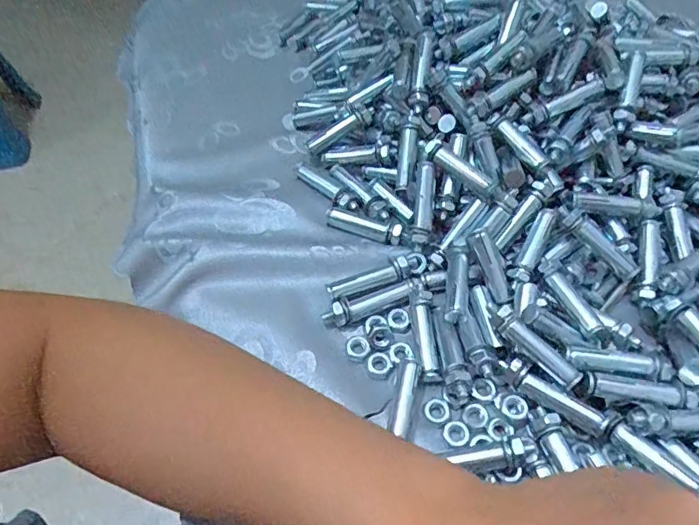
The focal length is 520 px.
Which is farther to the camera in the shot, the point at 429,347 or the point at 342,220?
the point at 342,220

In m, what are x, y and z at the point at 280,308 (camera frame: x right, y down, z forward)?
(-0.040, 0.027, 0.301)

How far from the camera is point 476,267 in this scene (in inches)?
12.01

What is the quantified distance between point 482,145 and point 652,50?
5.50 inches

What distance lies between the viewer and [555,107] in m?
0.331

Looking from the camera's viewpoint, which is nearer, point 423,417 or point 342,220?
point 423,417

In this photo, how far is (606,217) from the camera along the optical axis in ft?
1.052

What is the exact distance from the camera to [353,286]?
11.85 inches

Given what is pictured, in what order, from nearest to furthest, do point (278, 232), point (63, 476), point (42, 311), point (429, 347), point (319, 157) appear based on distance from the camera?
point (42, 311) < point (429, 347) < point (278, 232) < point (319, 157) < point (63, 476)

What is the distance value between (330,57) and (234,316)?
226 mm

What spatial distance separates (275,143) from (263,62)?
0.418ft

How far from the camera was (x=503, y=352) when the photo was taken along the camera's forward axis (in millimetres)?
274

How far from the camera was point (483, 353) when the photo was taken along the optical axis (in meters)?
0.268

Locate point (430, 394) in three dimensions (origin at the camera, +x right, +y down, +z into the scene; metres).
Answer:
(0.042, 0.068, 0.268)

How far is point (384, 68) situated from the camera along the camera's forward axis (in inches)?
14.42

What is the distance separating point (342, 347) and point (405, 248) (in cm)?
7.4

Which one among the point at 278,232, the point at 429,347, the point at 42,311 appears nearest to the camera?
the point at 42,311

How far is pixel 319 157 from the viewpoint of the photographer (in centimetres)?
36.4

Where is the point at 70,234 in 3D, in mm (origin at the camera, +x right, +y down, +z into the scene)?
(-440, -45, 819)

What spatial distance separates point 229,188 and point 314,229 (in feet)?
0.231

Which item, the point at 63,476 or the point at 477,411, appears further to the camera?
the point at 63,476

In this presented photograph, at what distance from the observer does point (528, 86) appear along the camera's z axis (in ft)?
1.116

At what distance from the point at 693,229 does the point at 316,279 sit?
0.779ft
